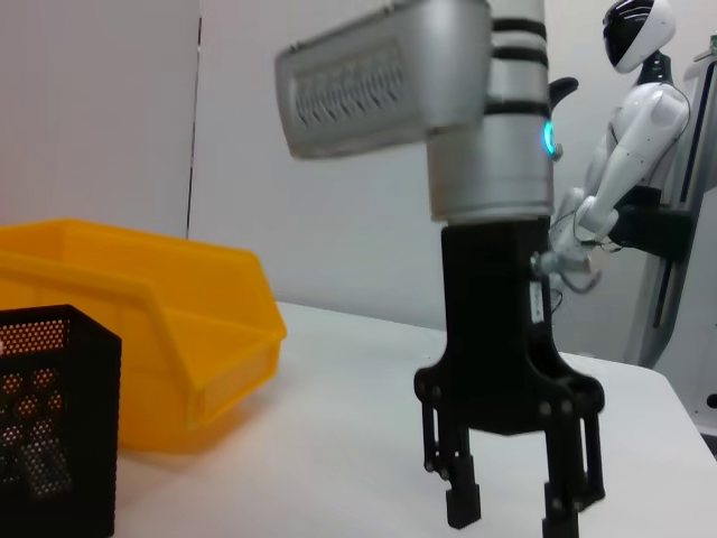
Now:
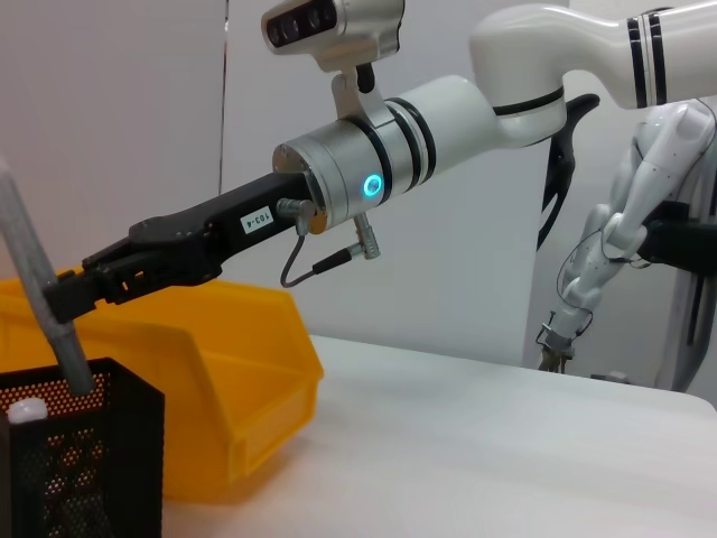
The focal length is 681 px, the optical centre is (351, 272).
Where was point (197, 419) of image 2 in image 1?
[158, 370]
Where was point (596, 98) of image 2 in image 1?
[575, 82]
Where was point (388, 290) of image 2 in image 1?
[358, 260]
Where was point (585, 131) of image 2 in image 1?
[563, 115]
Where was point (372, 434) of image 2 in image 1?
[334, 394]
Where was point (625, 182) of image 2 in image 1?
[600, 165]
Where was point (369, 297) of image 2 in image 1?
[339, 266]
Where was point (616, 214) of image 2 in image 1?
[589, 197]
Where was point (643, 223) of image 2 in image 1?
[615, 207]
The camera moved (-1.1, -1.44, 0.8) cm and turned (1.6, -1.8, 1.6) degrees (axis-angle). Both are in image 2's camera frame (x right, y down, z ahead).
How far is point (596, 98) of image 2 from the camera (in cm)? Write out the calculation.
Match in image 1: (575, 82)
Lens distortion: small
With the camera's turn undone = (575, 82) rotated by (-1.6, 1.8, -1.6) degrees = (592, 94)
Disparity in x = 592 - 596 = -4 px, too small to triangulate
Estimated depth ~ 202.2 cm
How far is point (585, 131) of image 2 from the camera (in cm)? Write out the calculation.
Match in image 1: (563, 115)
Lens distortion: small
With the camera's turn undone = (563, 115) rotated by (-1.6, 1.8, -1.6) degrees = (581, 127)
Disparity in x = 581 - 585 = -4 px, too small to triangulate
Estimated depth ~ 230.8 cm
